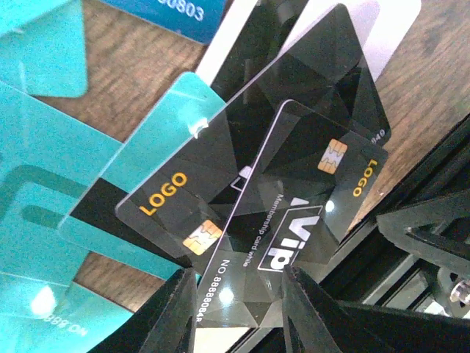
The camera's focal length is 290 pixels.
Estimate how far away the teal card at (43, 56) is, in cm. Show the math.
True span ≈ 1.5 cm
Opposite edges: (43, 15), (43, 95)
Apparent span = 95 - 15 = 80 px
Depth = focal length * true span / apparent span = 290 * 1.5 / 80 = 5.4 cm
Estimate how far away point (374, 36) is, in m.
0.090
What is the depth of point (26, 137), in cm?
6.2
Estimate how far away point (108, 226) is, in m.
0.077
